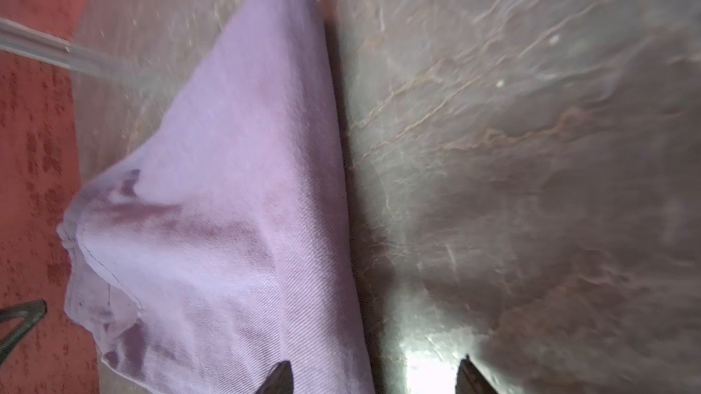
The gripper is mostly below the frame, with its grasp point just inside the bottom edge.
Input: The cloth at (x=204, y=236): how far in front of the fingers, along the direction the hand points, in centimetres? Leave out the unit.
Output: 8.3
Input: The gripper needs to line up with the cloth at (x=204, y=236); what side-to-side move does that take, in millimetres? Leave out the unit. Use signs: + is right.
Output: -106
